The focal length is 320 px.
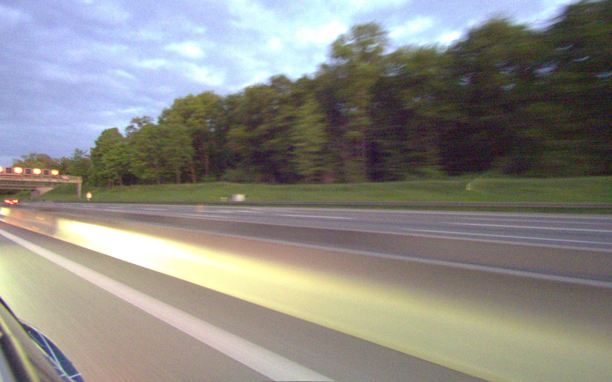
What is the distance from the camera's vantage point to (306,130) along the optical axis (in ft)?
140

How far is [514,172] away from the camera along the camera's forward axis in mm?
37688

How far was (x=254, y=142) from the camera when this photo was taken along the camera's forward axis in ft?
232

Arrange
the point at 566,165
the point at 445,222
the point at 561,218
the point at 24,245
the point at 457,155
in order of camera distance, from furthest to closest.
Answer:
the point at 457,155, the point at 566,165, the point at 561,218, the point at 445,222, the point at 24,245

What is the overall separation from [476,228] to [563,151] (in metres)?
26.5

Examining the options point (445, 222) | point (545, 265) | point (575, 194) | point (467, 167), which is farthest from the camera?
point (467, 167)

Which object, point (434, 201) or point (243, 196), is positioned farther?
point (243, 196)

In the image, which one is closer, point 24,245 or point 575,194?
point 24,245

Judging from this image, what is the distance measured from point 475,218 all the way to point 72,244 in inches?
756

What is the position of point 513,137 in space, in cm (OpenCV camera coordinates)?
(2642, -630, 3960)

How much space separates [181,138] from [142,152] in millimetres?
19015

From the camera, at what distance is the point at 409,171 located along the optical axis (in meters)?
47.3

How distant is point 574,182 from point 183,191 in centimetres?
5946

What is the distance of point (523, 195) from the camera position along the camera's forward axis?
2577 centimetres

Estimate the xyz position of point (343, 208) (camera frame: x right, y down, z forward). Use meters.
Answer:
(4.36, 1.82, 32.80)

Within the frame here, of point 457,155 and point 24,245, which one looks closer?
point 24,245

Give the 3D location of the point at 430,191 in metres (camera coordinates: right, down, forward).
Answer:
(13.11, 0.11, 32.32)

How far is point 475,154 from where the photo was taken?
5044cm

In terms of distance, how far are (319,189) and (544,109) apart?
987 inches

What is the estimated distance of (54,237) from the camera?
11.3 metres

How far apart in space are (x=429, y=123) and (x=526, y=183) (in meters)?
21.3

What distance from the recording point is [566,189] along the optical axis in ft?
82.2

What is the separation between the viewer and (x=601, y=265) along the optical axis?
3.20 metres
